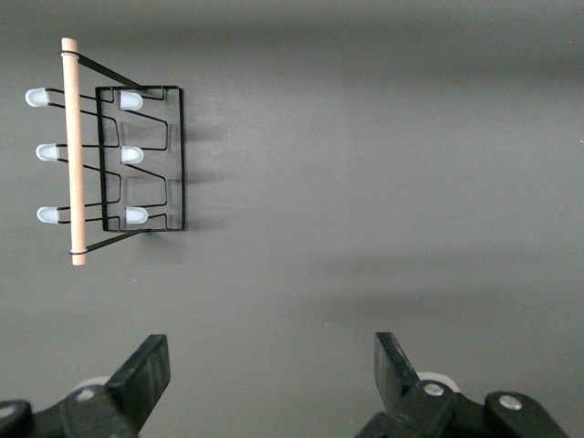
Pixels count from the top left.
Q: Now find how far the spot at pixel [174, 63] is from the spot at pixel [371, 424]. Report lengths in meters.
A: 0.588 m
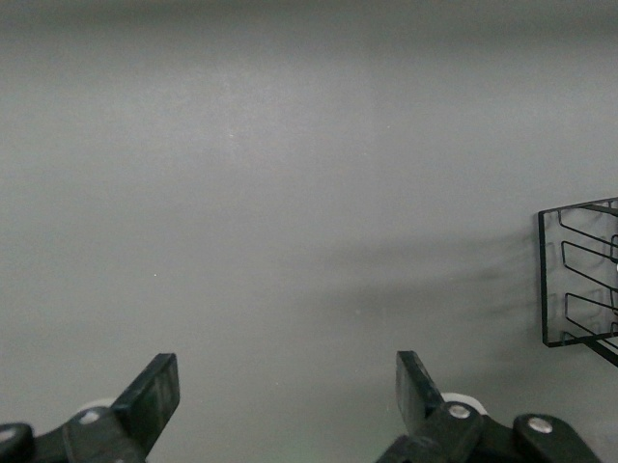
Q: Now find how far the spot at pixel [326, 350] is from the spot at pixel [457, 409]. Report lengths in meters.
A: 0.529 m
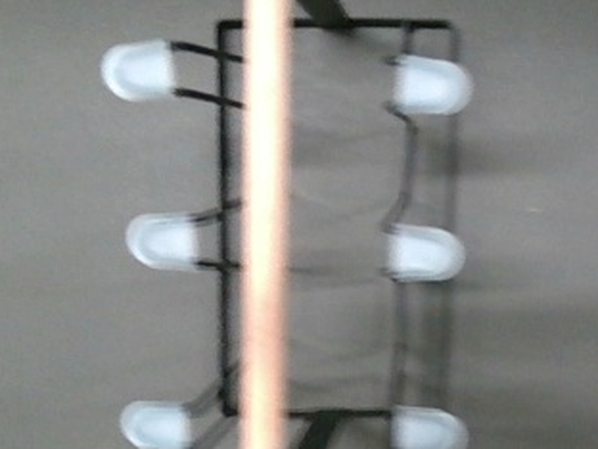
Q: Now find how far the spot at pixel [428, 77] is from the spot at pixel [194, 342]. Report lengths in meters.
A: 0.244 m
